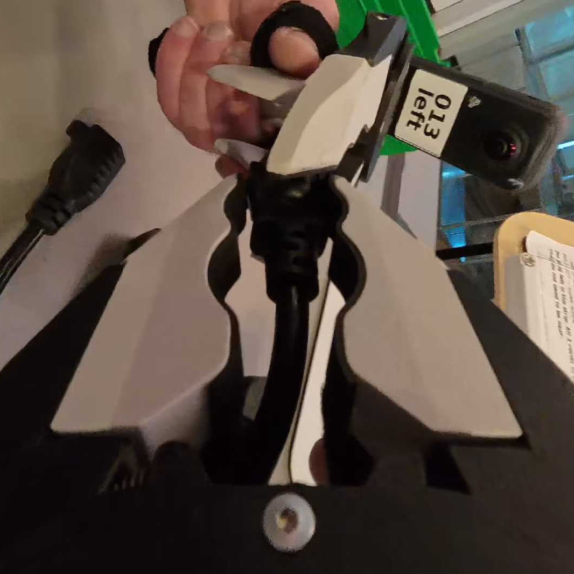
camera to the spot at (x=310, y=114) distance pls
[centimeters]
11.9 centimeters
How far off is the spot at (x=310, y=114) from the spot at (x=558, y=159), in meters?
5.726 meters
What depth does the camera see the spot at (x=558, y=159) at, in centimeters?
473.5 centimeters
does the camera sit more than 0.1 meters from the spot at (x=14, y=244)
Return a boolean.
true
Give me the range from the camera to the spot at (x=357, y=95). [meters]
0.129 meters
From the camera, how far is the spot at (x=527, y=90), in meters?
4.548 meters
